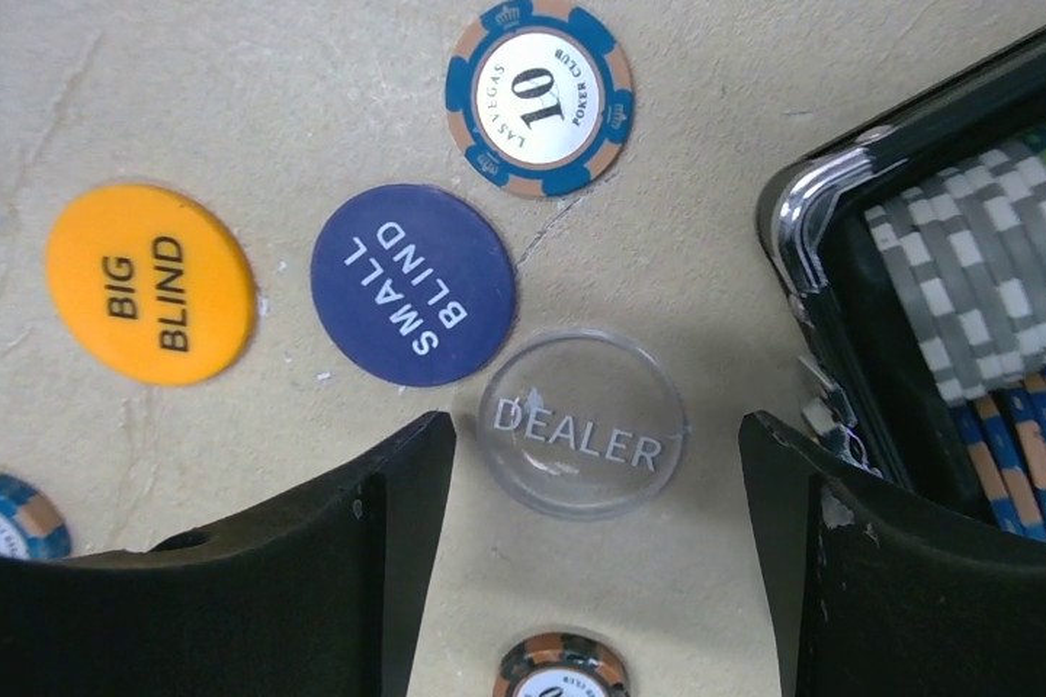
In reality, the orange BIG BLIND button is 5.0cm wide.
